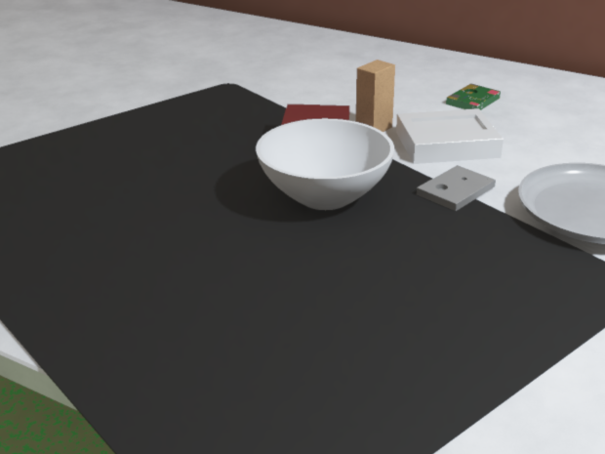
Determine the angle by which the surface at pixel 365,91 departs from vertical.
0°

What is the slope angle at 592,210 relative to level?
0°

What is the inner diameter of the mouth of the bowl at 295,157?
0.13 meters

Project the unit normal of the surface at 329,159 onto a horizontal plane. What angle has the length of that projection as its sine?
48°

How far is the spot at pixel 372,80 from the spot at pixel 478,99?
0.18 meters

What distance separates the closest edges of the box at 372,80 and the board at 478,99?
0.10 meters

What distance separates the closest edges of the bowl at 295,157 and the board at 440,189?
0.04 meters

